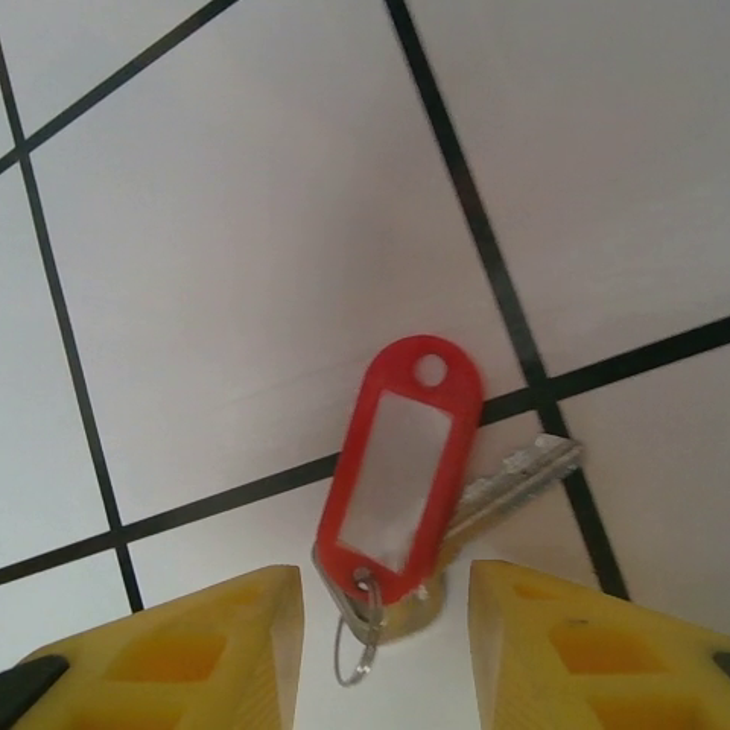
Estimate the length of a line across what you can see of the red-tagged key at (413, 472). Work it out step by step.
Physical size ≈ 2.3 cm
Edges: (342, 451), (460, 486)
Size in pixels = √((460 - 342)² + (486 - 451)²) = 123 px
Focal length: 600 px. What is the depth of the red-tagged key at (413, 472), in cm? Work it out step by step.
Depth = focal length × physical size / size in pixels = 600 × 2.3 / 123 = 11.2 cm
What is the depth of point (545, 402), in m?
0.10
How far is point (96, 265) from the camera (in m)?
0.14
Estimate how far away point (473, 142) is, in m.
0.10
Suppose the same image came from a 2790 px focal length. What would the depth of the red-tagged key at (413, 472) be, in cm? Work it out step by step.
Depth = focal length × physical size / size in pixels = 2790 × 2.3 / 123 = 52.2 cm
